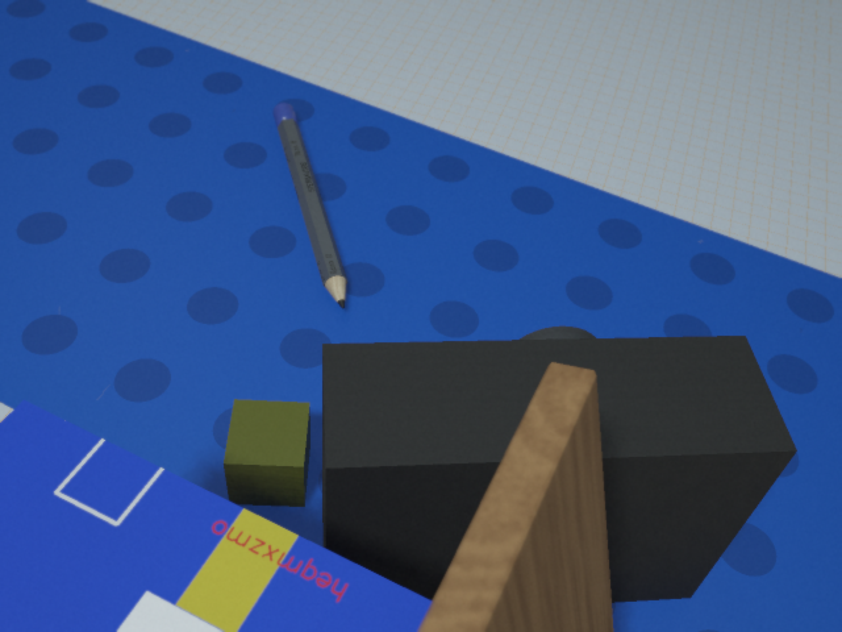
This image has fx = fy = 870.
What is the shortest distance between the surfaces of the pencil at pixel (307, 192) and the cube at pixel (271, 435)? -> 6 centimetres.
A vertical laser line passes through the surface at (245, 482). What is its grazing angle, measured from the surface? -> 0°.
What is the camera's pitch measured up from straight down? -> 42°.
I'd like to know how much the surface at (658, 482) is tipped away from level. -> 90°.
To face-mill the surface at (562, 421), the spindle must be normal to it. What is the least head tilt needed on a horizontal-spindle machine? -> 74°.
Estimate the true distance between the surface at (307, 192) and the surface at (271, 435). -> 13 centimetres.
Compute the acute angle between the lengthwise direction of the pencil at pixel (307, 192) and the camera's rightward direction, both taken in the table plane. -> 74°.
